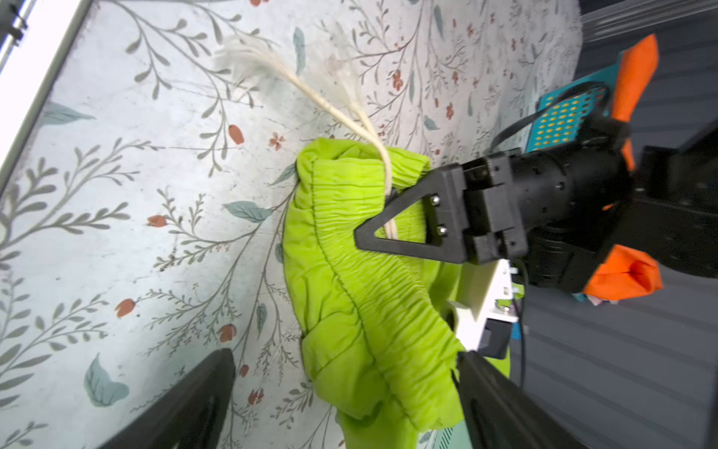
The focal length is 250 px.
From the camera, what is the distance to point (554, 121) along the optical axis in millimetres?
441

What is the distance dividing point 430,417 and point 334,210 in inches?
4.78

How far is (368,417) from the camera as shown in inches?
6.02

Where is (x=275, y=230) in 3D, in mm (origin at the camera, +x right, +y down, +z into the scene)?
(-53, 7, 182)

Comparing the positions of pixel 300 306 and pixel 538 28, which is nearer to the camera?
pixel 300 306

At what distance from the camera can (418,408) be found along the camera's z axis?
136 millimetres

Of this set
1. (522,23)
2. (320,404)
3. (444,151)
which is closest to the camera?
(320,404)

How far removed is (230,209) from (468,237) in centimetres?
15.7

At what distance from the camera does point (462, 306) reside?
20.1cm

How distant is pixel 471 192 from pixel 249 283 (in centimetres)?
16.0

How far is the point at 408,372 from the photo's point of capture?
143 millimetres

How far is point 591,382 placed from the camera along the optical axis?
0.455 m

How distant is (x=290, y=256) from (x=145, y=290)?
82 mm

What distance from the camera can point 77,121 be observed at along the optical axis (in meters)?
0.113

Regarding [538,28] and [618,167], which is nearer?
[618,167]

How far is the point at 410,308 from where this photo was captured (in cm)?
16.0

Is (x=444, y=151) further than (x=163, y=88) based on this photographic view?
Yes

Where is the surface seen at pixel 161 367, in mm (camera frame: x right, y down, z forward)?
(-112, 82, 150)

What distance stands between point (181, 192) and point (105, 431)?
0.423ft

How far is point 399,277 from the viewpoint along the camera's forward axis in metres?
0.178

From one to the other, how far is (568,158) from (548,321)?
0.492 metres

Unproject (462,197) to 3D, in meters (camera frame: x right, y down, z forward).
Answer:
(0.077, -0.015, 0.173)

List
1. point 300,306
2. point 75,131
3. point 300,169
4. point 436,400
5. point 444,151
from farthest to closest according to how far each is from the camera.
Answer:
point 444,151 → point 300,306 → point 300,169 → point 436,400 → point 75,131
